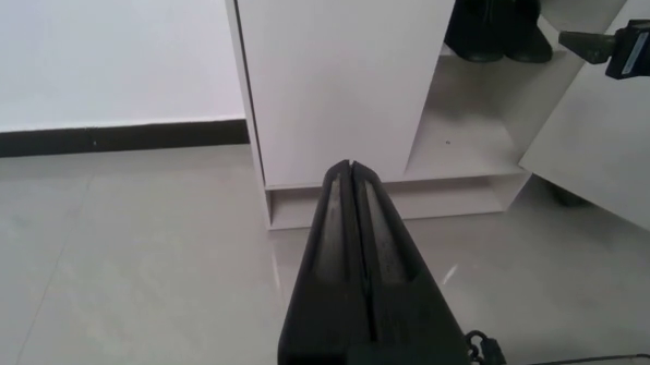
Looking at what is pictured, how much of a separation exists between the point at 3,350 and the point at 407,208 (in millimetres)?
676

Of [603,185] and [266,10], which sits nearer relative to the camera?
[266,10]

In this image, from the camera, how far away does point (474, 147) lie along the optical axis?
0.61 m

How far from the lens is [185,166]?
2.353 feet

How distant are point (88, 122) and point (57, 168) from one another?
0.386ft

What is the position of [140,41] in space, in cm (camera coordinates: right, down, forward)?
(-31.0, -23.5, 59.0)

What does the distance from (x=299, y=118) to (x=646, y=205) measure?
0.51m

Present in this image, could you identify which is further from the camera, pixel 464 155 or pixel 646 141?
pixel 464 155

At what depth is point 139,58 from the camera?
23.97 inches

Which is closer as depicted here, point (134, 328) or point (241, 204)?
point (134, 328)

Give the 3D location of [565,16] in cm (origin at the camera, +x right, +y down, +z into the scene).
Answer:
(32.5, -22.5, 48.5)

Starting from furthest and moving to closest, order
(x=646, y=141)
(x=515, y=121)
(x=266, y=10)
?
1. (x=515, y=121)
2. (x=646, y=141)
3. (x=266, y=10)

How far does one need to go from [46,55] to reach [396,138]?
0.59 metres

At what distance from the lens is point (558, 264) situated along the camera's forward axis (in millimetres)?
633

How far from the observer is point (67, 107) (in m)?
0.66

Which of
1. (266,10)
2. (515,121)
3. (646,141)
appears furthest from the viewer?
(515,121)

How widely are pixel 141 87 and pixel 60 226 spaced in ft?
0.95

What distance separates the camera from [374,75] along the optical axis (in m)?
0.42

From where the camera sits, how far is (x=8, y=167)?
0.69m

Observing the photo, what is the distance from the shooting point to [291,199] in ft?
2.20

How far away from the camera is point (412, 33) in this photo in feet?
1.27

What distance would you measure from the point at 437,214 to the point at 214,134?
474 mm

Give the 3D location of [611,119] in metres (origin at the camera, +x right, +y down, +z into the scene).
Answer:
(0.373, -0.082, 0.465)
